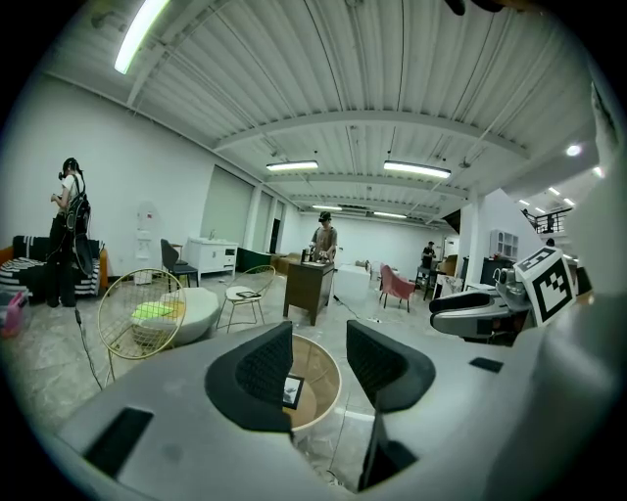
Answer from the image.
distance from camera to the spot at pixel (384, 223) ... 4945 millimetres.
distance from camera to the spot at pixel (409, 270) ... 4781 millimetres.
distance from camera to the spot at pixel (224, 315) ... 1537 millimetres.
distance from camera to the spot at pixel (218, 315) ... 1177 millimetres.
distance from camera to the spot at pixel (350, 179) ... 3277 millimetres.
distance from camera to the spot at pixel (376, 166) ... 2727 millimetres.
